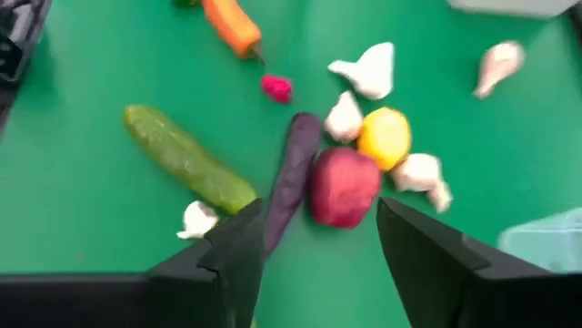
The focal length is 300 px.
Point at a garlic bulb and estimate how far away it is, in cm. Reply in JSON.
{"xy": [342, 123], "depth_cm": 31.5}
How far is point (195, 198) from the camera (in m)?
0.30
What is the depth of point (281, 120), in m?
0.34
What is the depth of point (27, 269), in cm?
26.1
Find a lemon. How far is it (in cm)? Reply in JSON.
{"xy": [385, 140], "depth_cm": 29.9}
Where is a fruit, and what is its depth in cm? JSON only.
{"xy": [346, 177], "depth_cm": 25.9}
